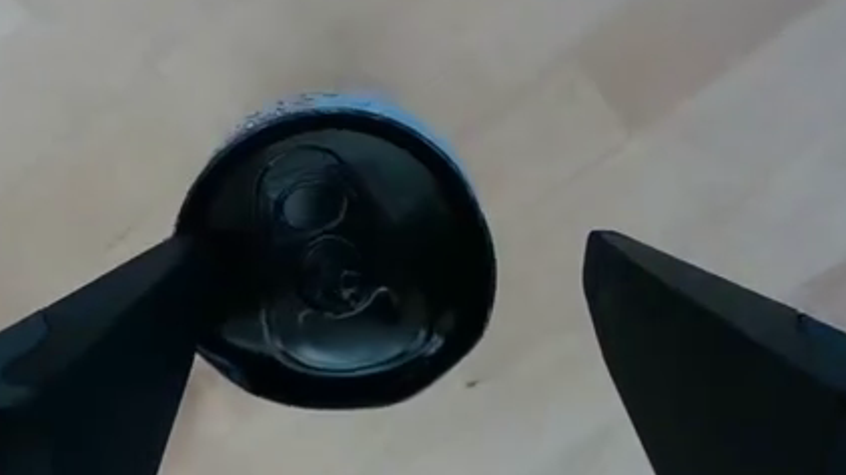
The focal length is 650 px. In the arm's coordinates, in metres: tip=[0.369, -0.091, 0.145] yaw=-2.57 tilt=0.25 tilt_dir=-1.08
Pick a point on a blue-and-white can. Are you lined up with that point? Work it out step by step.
Blue-and-white can: pixel (333, 249)
Going straight down, the gripper lands at: (387, 255)
Error right in the picture ≈ -0.009 m
Error up in the picture ≈ 0.001 m
Picture right, in the arm's axes = (cos(yaw), sin(yaw)) = (cos(-2.57), sin(-2.57)) = (-0.841, -0.541)
Picture up, in the arm's axes = (-sin(yaw), cos(yaw)) = (0.541, -0.841)
Move = error right * picture right + error up * picture up = -0.009 * (-0.841, -0.541) + 0.001 * (0.541, -0.841) = (0.008, 0.004) m
New position = tip + move = (0.369, -0.091) + (0.008, 0.004) = (0.377, -0.087) m
Length of the move = sqrt(0.008^2 + 0.004^2) = 0.009 m
Lined up (within 0.02 m)? 0.009 < 0.02, so yes
